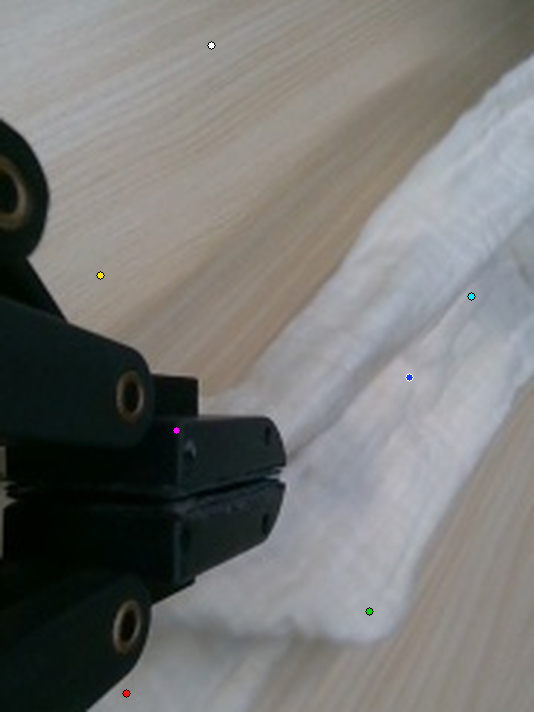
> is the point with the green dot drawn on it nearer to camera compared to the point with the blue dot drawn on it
Yes.
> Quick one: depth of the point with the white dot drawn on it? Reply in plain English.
The estimated depth of the point with the white dot drawn on it from the camera is 7.8 inches.
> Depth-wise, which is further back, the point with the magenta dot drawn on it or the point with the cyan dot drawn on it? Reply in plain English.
Out of the point with the magenta dot drawn on it and the point with the cyan dot drawn on it, the one further from the camera is the point with the cyan dot drawn on it.
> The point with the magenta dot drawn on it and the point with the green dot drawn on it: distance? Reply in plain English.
The actual distance between the point with the magenta dot drawn on it and the point with the green dot drawn on it is close to 4.2 inches.
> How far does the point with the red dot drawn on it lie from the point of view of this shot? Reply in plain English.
The depth at the point with the red dot drawn on it is 6.0 inches.
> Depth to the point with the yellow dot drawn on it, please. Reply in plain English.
The point with the yellow dot drawn on it has a depth from the camera of 6.6 inches.
